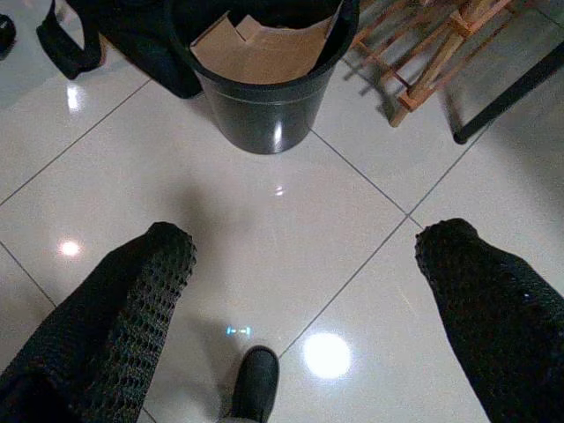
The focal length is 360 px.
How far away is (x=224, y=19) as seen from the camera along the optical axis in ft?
1.87

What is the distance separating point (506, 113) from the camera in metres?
0.70

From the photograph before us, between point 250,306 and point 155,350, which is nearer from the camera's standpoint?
point 155,350

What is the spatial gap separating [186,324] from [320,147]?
1.333ft

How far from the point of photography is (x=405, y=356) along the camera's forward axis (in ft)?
1.96

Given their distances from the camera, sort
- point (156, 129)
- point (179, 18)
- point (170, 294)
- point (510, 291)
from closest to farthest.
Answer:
point (510, 291) < point (170, 294) < point (179, 18) < point (156, 129)

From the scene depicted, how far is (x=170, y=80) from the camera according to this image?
0.68m

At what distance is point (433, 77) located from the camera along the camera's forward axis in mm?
586

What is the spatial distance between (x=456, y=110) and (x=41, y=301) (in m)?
0.84

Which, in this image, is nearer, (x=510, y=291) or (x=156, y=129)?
(x=510, y=291)

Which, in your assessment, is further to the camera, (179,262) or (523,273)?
(179,262)

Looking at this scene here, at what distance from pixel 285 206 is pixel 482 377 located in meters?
0.59

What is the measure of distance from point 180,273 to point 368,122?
66.9 centimetres

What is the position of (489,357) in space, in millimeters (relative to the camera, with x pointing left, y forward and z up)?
(-41, 71, -30)

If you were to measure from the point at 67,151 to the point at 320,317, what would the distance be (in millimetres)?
568

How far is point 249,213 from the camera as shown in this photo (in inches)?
26.02

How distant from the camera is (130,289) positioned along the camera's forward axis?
68 millimetres

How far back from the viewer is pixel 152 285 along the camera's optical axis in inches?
3.05

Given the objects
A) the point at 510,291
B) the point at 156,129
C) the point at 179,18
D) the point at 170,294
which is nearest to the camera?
the point at 510,291

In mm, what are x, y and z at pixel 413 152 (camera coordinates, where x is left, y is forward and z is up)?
(-255, 692, 108)

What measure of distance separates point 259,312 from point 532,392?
1.918 ft

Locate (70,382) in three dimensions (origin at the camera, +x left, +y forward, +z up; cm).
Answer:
(3.2, 5.4, -2.7)

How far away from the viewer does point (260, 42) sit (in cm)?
58.1
